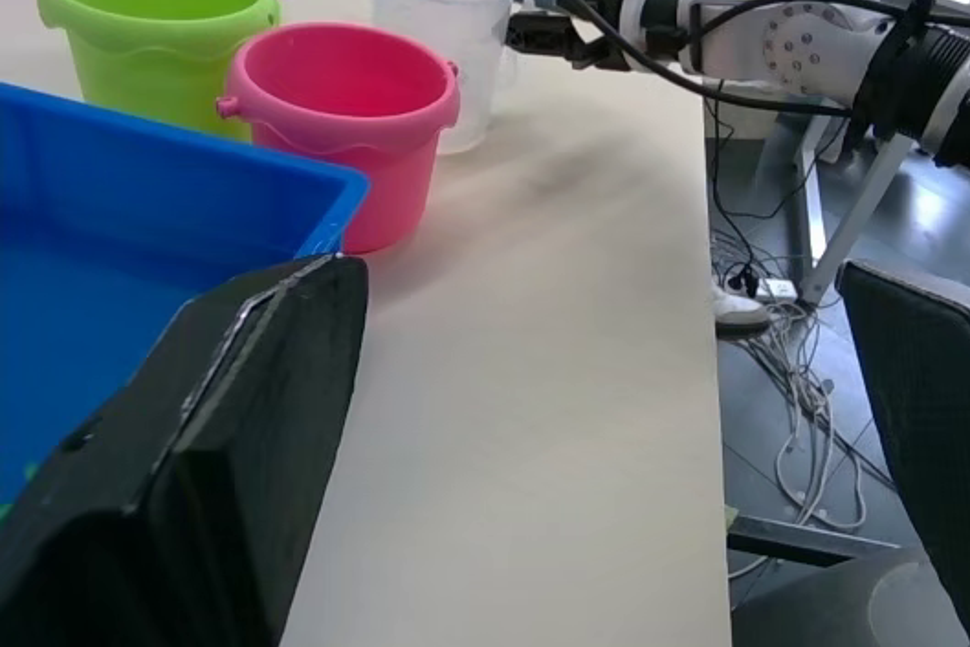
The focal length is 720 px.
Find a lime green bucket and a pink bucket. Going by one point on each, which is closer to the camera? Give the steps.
Lime green bucket: at (169, 52), depth ≈ 33.7 cm
Pink bucket: at (349, 94), depth ≈ 37.9 cm
Compare the depths: 33.7 < 37.9
Answer: lime green bucket
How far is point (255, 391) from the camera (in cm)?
6.4
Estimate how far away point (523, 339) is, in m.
0.34
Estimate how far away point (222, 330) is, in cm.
6.9
